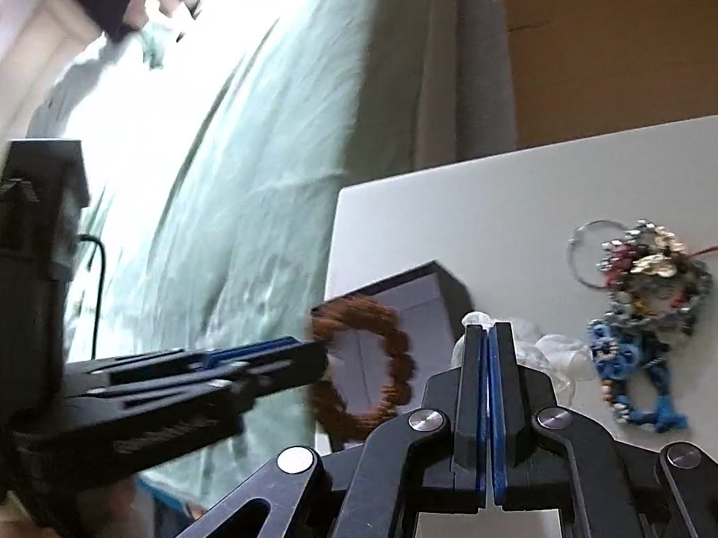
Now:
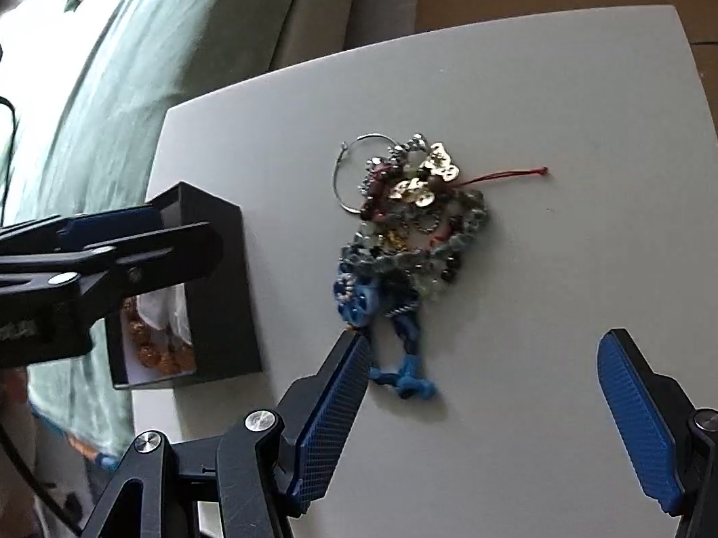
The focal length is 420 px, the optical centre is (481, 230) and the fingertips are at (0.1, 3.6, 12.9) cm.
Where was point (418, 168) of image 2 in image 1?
[660, 247]
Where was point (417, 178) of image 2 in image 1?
[662, 254]
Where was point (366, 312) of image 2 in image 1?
[631, 365]
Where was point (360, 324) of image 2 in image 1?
[622, 377]
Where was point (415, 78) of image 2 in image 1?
[613, 172]
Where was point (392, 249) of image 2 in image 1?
[642, 313]
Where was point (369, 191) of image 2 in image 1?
[616, 267]
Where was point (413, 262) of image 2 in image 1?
[668, 321]
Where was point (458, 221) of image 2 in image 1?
[693, 287]
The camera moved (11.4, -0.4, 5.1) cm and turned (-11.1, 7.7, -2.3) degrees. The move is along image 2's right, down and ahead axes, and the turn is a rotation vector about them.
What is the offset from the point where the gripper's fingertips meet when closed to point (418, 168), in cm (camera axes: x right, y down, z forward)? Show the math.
Match in image 1: (660, 247)
Lens distortion: too large to triangulate
Estimated depth ≈ 21.5 cm
Right of the camera = (x − centre x) × depth / focal length = (418 − 481) × 21.5 / 420 = -3.2 cm
Down from the camera = (y − centre y) × depth / focal length = (168 − 230) × 21.5 / 420 = -3.2 cm
Offset = (right, down, depth) − fingertips = (-3.2, -3.2, 21.5) − (0.1, 3.6, 12.9) = (-3.3, -6.8, 8.6) cm
Is that point where the fingertips would close? no
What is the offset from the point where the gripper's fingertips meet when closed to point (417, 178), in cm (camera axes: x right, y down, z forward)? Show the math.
Match in image 1: (662, 254)
Lens distortion: too large to triangulate
Estimated depth ≈ 21.7 cm
Right of the camera = (x − centre x) × depth / focal length = (417 − 481) × 21.7 / 420 = -3.3 cm
Down from the camera = (y − centre y) × depth / focal length = (178 − 230) × 21.7 / 420 = -2.7 cm
Offset = (right, down, depth) − fingertips = (-3.3, -2.7, 21.7) − (0.1, 3.6, 12.9) = (-3.4, -6.3, 8.8) cm
Is that point where the fingertips would close? no
